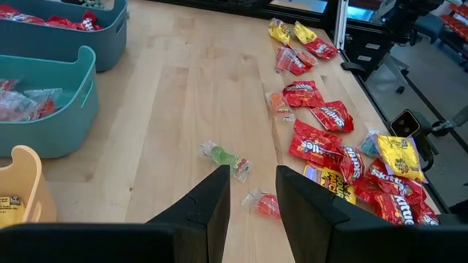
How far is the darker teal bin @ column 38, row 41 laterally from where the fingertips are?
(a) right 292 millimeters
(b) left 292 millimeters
b
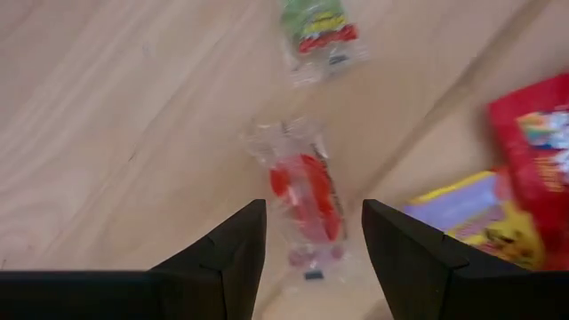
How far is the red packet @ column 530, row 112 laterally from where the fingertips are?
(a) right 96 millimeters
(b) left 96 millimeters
a
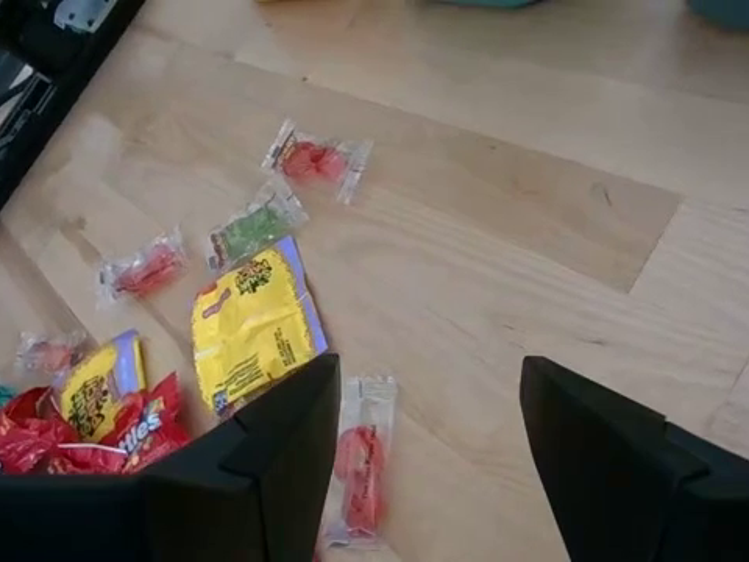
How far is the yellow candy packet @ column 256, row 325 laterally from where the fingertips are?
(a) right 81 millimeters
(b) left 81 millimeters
b
